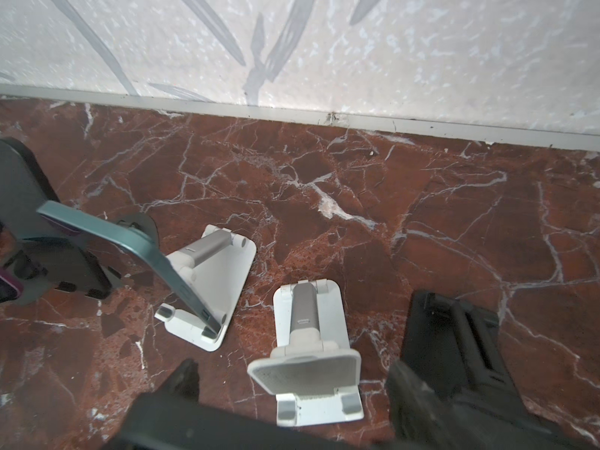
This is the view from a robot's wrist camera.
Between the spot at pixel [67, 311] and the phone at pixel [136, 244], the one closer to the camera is the phone at pixel [136, 244].
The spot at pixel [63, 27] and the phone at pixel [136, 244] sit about 39.3 centimeters from each other.
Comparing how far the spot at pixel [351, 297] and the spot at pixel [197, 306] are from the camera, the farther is the spot at pixel [351, 297].
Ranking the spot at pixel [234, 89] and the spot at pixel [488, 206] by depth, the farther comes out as the spot at pixel [234, 89].
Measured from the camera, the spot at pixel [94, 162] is 34.4 centimeters away.
